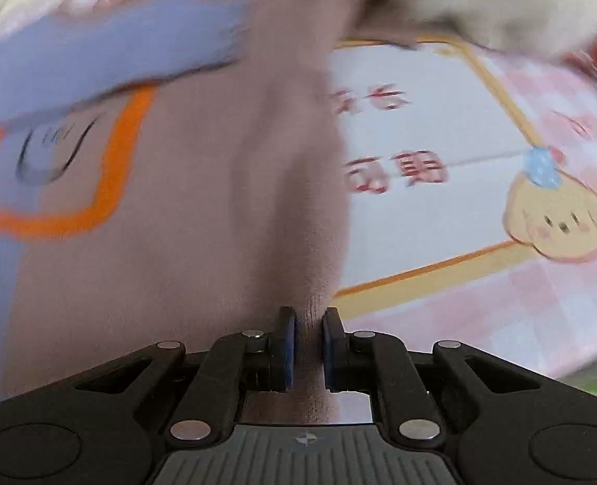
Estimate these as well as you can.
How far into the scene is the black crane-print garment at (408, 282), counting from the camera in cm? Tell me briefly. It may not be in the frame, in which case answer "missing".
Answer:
missing
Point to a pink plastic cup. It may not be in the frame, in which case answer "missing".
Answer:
missing
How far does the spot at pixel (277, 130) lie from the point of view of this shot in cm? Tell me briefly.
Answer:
Close to 18.6 cm.
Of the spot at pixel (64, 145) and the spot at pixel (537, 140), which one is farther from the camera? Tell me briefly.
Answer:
That would be the spot at pixel (537, 140).
